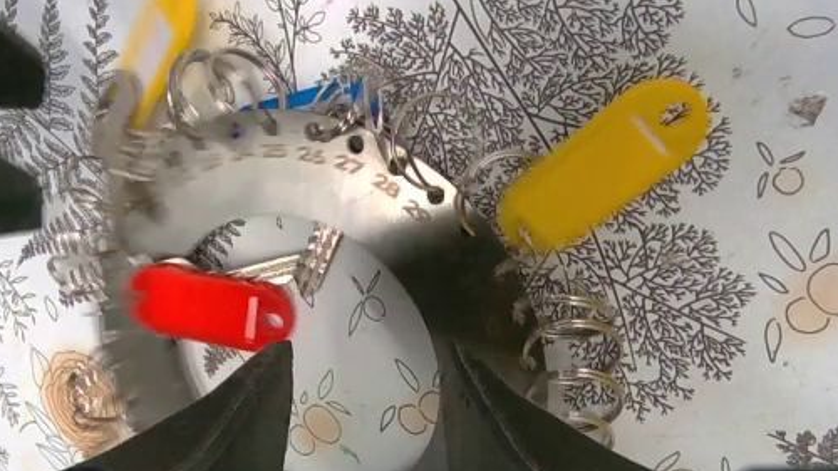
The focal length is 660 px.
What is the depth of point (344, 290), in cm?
18.2
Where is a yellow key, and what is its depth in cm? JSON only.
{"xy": [625, 150], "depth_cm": 13.2}
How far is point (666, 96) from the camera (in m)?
0.132
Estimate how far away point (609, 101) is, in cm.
14.4
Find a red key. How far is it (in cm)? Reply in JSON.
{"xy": [186, 304], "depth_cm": 19.4}
